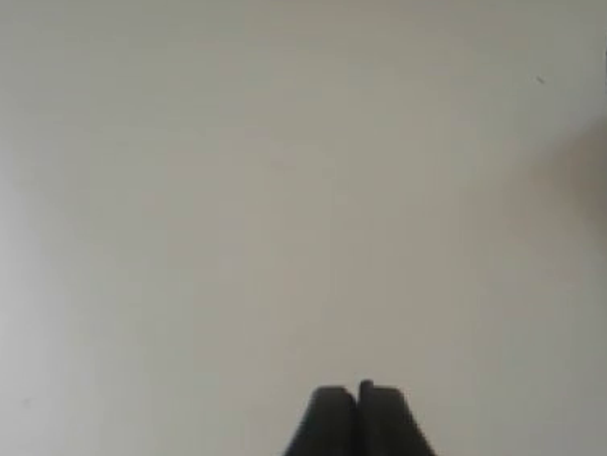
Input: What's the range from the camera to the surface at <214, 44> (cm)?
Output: ~47.1 cm.
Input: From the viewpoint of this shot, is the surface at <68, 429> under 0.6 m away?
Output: Yes.
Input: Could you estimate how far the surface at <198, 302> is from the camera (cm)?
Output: ~31.3 cm.
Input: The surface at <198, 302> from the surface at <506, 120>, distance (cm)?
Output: ~17.8 cm.
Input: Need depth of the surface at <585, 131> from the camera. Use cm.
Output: ~37.2 cm.
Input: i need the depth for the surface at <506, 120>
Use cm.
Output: ~38.5 cm.
